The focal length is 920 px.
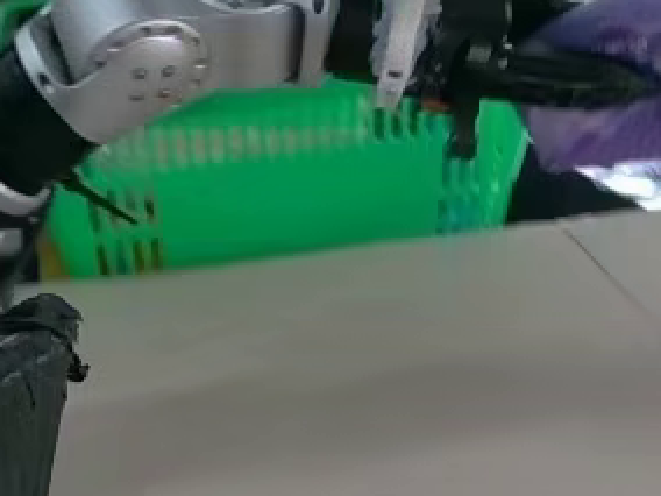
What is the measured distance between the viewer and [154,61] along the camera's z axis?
1.165 ft

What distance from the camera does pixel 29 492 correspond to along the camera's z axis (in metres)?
0.087

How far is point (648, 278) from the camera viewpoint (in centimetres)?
59.9

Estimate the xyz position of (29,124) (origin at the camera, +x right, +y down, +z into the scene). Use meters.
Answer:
(-0.126, -0.051, 0.379)

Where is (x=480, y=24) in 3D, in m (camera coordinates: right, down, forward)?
(0.057, -0.085, 0.358)

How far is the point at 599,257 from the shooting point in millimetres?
629

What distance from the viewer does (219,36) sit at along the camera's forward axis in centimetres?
36.0

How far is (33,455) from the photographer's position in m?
0.087

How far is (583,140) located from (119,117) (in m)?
0.192

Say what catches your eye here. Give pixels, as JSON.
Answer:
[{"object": "green basket", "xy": [271, 185]}]

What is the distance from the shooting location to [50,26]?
1.234 ft

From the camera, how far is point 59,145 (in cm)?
38.7
